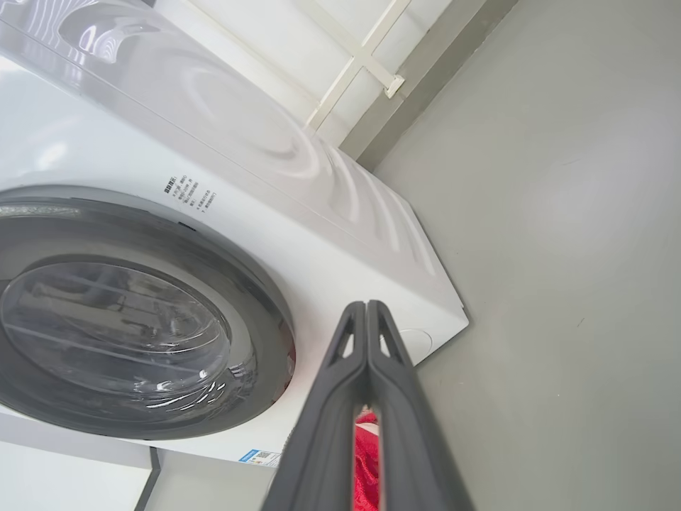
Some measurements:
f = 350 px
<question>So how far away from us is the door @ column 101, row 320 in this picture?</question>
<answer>0.537 m</answer>
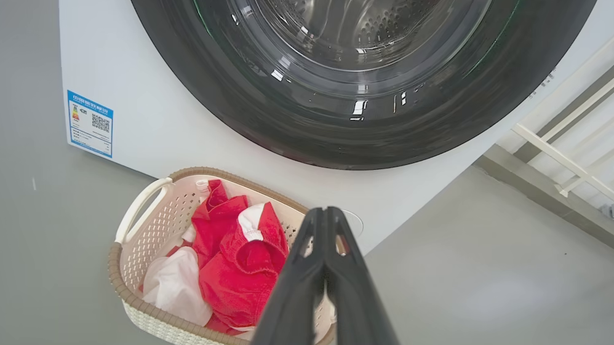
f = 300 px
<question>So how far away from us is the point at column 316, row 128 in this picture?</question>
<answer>0.436 m</answer>
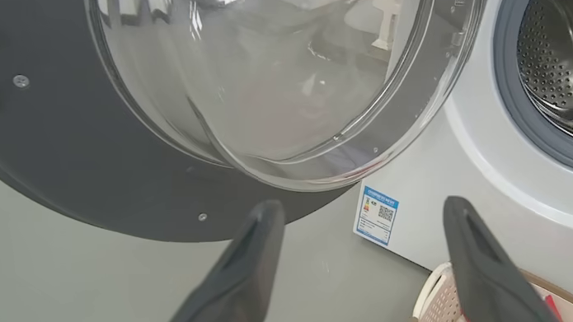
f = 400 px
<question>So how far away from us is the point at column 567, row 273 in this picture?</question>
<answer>0.533 m</answer>
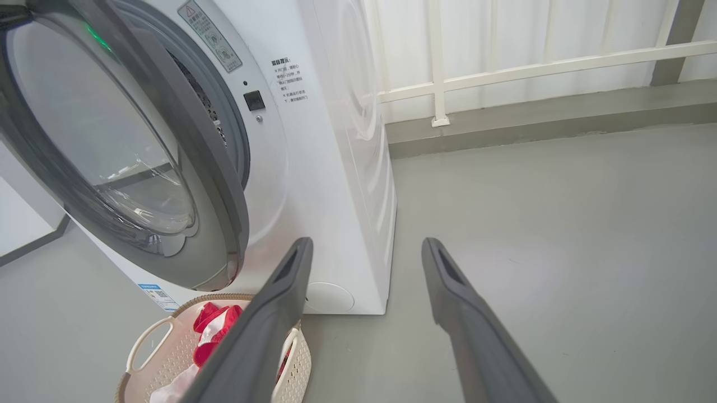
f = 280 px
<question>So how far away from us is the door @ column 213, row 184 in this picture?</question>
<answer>0.292 m</answer>
